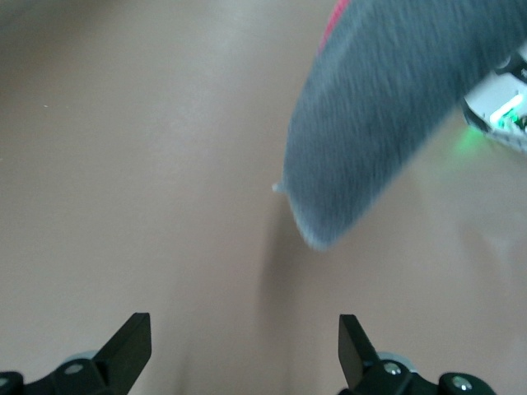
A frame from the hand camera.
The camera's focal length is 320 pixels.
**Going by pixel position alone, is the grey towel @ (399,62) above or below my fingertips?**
above

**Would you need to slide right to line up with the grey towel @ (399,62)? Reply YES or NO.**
YES

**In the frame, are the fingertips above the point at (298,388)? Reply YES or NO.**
YES

